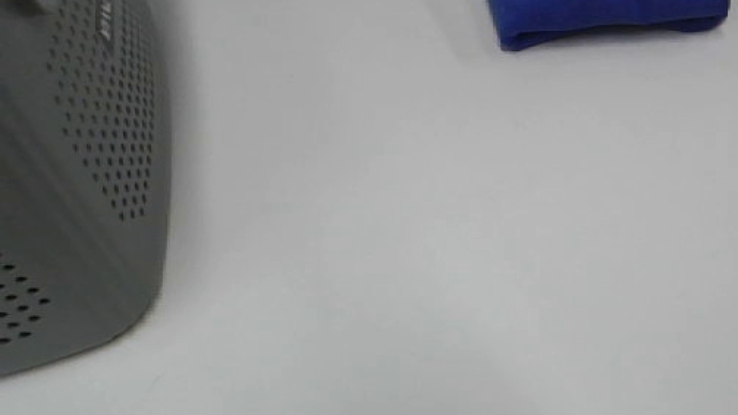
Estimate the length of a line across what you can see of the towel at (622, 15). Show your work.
True span ≈ 16.7 cm
Edges: (492, 15), (726, 15)
Apparent span = 726 − 492 = 234 px
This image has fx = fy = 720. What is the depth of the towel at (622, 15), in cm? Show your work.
Distance from the camera = focal length × true span / apparent span = 720 × 16.7 / 234 = 51.4 cm
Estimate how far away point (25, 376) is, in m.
0.412
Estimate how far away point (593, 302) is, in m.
0.415
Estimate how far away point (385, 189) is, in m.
0.470
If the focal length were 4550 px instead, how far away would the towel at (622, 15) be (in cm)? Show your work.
Distance from the camera = focal length × true span / apparent span = 4550 × 16.7 / 234 = 324.7 cm
